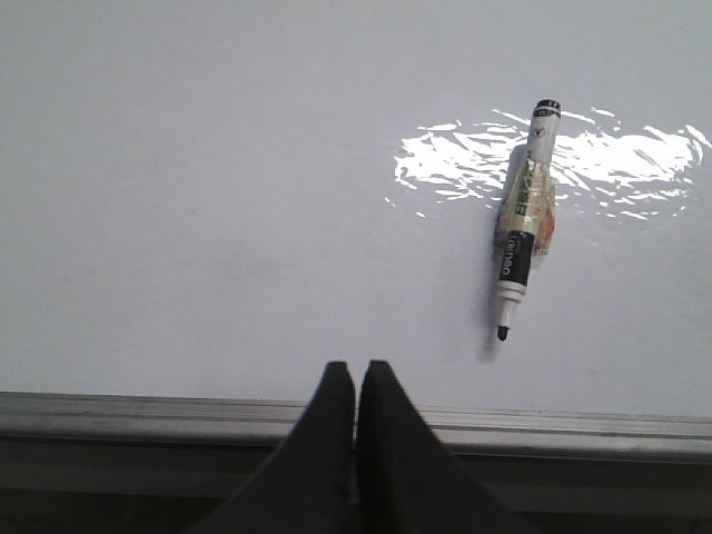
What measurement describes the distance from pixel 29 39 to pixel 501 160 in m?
0.31

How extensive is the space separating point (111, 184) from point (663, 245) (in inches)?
12.63

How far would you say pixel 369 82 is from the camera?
1.145 ft

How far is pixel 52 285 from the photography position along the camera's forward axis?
30.4 cm

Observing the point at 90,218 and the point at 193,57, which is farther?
the point at 193,57

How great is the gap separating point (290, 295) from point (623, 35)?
10.75 inches

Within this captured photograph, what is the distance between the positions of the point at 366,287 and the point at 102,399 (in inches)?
5.81

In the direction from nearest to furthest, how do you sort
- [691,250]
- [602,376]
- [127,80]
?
[602,376] → [691,250] → [127,80]

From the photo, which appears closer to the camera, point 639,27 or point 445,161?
point 445,161

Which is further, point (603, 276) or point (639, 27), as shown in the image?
point (639, 27)

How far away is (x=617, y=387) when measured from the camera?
290 millimetres

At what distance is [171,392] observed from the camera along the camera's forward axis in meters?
0.28

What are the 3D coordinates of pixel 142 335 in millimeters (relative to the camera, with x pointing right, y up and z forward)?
(-114, -48, 295)

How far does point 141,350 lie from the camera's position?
0.958 ft

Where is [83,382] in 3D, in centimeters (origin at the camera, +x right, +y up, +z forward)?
(-14.1, -7.1, 28.7)

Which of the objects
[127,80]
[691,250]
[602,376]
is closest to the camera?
[602,376]

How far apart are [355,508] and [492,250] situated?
21.8cm

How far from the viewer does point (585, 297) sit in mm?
305

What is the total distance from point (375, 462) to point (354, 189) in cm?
25.0

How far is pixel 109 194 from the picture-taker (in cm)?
32.2

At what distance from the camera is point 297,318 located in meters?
0.30

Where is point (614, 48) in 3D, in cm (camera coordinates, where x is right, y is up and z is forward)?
(16.7, 12.7, 35.8)

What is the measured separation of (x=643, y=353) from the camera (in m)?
0.30
